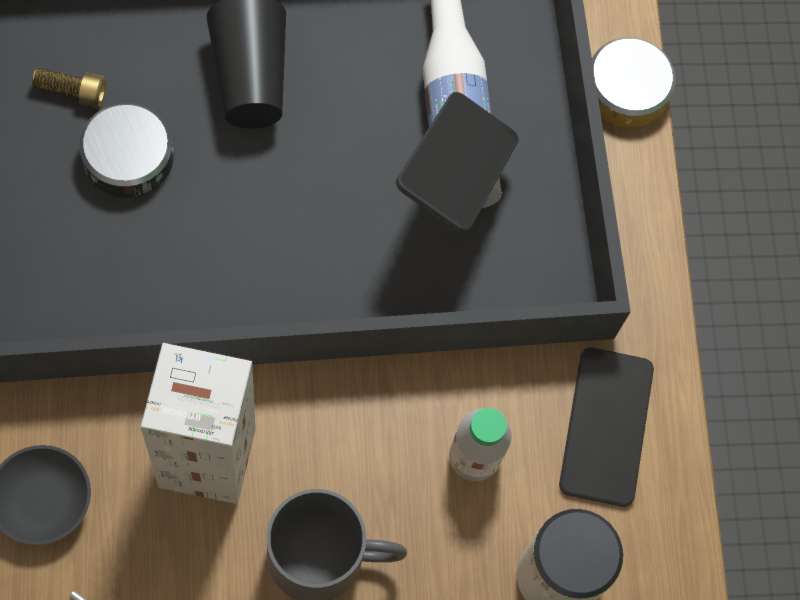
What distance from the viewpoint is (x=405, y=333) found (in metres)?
1.433

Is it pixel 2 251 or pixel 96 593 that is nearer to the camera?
pixel 96 593

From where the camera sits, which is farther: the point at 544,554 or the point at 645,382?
the point at 645,382

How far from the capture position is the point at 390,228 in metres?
1.526

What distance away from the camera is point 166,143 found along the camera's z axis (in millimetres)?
1502

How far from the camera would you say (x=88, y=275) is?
1490 millimetres

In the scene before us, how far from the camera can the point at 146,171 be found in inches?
58.70

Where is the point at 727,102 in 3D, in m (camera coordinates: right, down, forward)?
(0.522, -0.315, 2.584)

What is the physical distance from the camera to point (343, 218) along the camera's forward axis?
1.527 meters

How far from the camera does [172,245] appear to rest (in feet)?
4.939

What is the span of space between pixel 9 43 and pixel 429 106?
0.411m

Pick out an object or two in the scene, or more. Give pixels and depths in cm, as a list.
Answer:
- can (571, 558): 132.2 cm

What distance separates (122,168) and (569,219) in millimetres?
422

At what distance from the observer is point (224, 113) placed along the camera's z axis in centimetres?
151.3

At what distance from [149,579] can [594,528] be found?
386 millimetres

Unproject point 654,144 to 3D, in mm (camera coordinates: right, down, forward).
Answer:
(248, -151, 1580)

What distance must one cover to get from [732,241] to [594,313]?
3.692 feet

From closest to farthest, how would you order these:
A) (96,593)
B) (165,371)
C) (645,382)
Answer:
(165,371) < (96,593) < (645,382)
